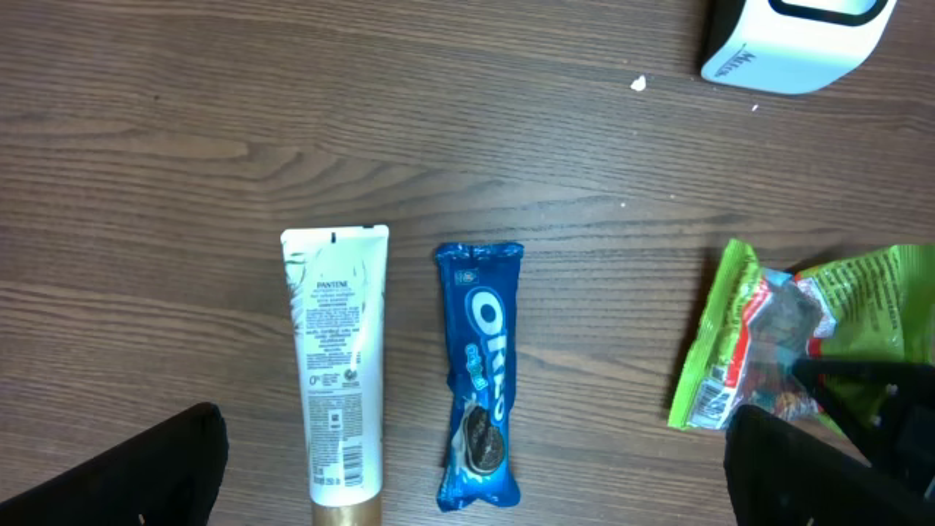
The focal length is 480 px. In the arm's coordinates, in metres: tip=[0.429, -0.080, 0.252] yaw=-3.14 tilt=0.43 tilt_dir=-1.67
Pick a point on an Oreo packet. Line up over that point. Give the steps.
Oreo packet: pixel (478, 269)
Going straight down, the gripper lands at: (453, 302)
Gap right in the image ≈ 0.017 m
Gap up in the image ≈ 0.023 m
Image right, in the arm's axes = (cos(yaw), sin(yaw)) = (cos(-3.14), sin(-3.14)) = (-1.000, -0.002)
Image up, in the arm's axes = (-sin(yaw), cos(yaw)) = (0.002, -1.000)
Move = gap right * image right + gap up * image up = 0.017 * (-1.000, -0.002) + 0.023 * (0.002, -1.000) = (-0.017, -0.023) m
New position = tip + move = (0.429, -0.080) + (-0.017, -0.023) = (0.412, -0.103) m
Distance to move = sqrt((-0.017)^2 + (-0.023)^2) = 0.029 m
Lined up before the move (within 0.02 m)? 0.029 >= 0.02, so no
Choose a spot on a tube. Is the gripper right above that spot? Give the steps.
Tube: pixel (336, 256)
Going straight down, the gripper lands at: (453, 302)
Gap right in the image ≈ -0.083 m
Gap up in the image ≈ 0.031 m
Image right, in the arm's axes = (cos(yaw), sin(yaw)) = (cos(-3.14), sin(-3.14)) = (-1.000, -0.002)
Image up, in the arm's axes = (-sin(yaw), cos(yaw)) = (0.002, -1.000)
Move = gap right * image right + gap up * image up = -0.083 * (-1.000, -0.002) + 0.031 * (0.002, -1.000) = (0.083, -0.031) m
New position = tip + move = (0.429, -0.080) + (0.083, -0.031) = (0.512, -0.111) m
Distance to move = sqrt(0.083^2 + (-0.031)^2) = 0.089 m
Lined up (within 0.02 m)? 0.089 >= 0.02, so no
